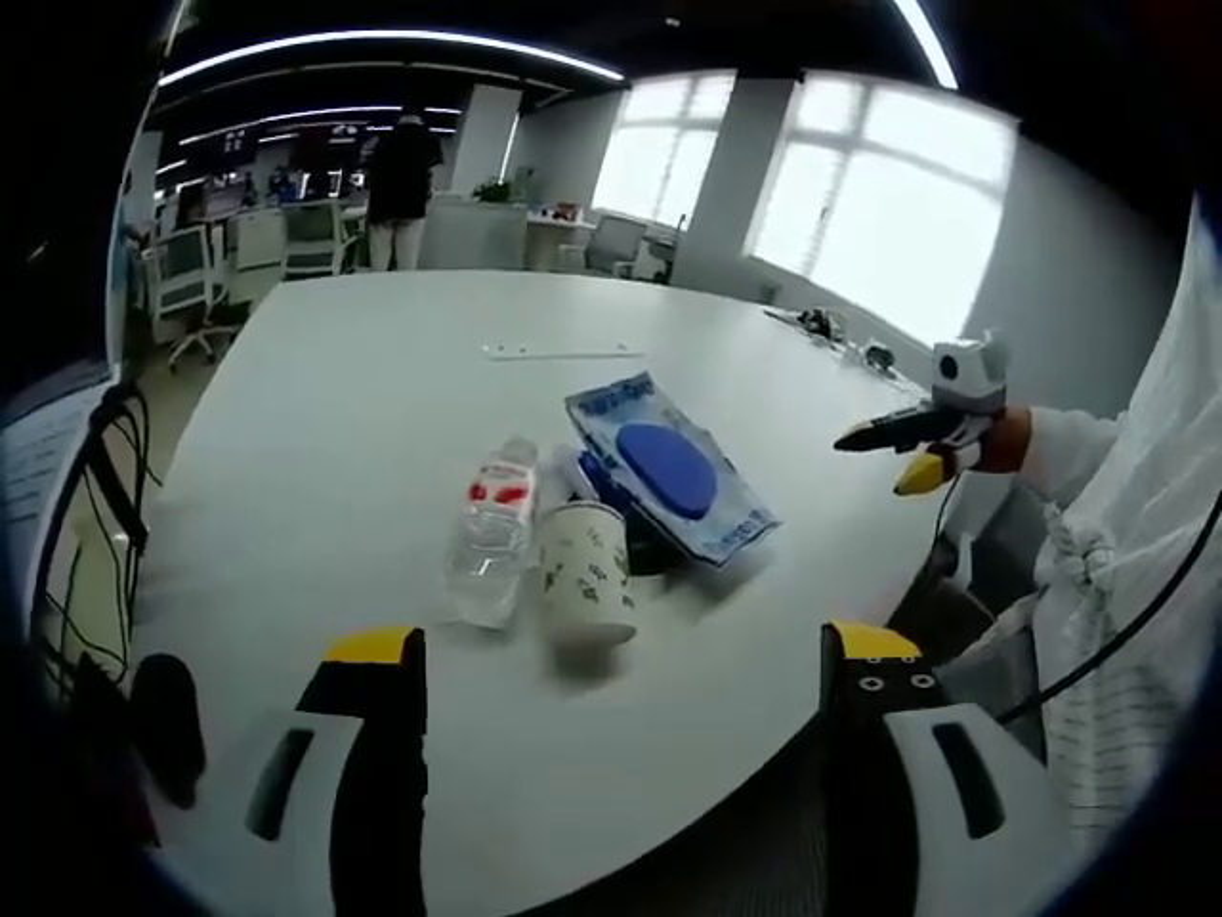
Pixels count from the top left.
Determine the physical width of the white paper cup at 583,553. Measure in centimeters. 5.3 centimeters
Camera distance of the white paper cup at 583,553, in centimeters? 23.8 centimeters
